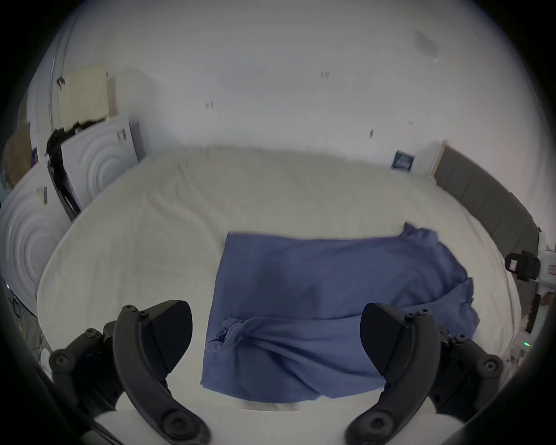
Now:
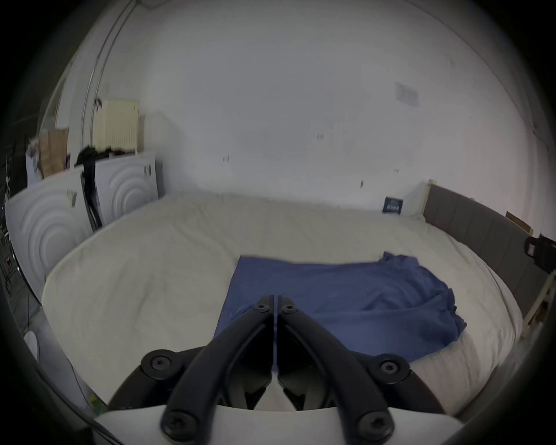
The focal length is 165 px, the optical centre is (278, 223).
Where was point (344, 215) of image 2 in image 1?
[352, 168]
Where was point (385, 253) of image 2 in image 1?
[406, 224]
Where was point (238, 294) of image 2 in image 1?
[228, 295]
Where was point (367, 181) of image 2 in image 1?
[377, 132]
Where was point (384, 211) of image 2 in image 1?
[393, 167]
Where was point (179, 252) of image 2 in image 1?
[152, 235]
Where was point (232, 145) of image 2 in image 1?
[216, 89]
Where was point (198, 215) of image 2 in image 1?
[177, 178]
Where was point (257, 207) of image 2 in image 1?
[249, 159]
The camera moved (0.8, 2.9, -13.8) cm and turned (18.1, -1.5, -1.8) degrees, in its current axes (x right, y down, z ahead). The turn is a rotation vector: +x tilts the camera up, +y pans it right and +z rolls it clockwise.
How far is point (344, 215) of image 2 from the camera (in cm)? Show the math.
Match in image 1: (352, 168)
Lens distortion: too large to triangulate
Depth: about 90.6 cm
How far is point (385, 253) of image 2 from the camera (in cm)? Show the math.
Match in image 1: (406, 224)
Lens distortion: too large to triangulate
Depth: about 49.0 cm
